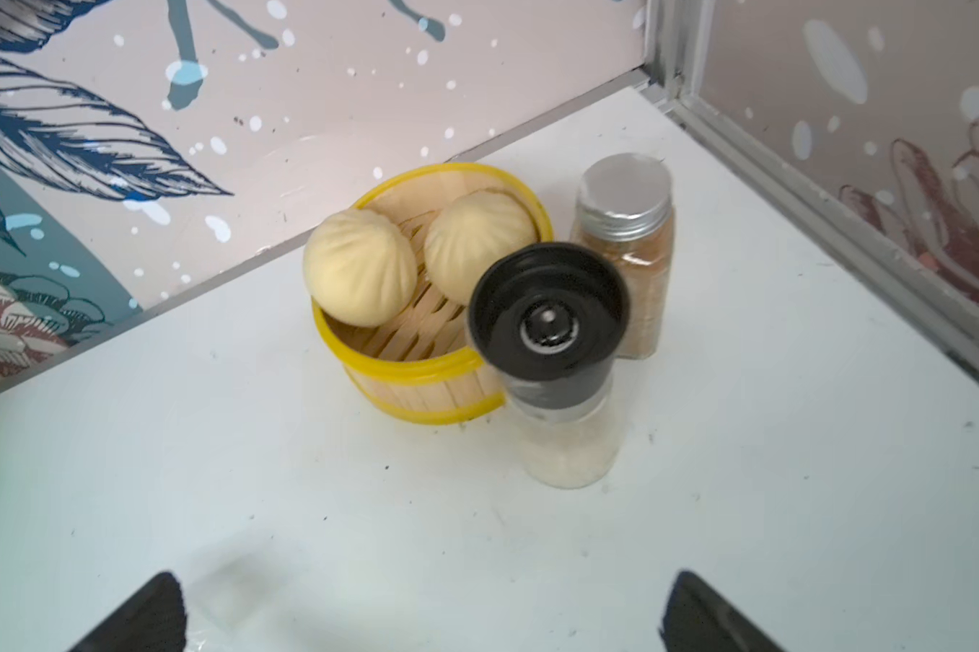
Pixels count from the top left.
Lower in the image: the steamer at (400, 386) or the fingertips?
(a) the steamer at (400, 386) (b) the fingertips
b
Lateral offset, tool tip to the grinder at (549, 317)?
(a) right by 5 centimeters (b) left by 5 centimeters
a
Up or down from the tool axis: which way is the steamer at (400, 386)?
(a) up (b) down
b
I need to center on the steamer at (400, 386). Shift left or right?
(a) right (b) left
b
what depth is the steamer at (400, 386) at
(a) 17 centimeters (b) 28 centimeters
b
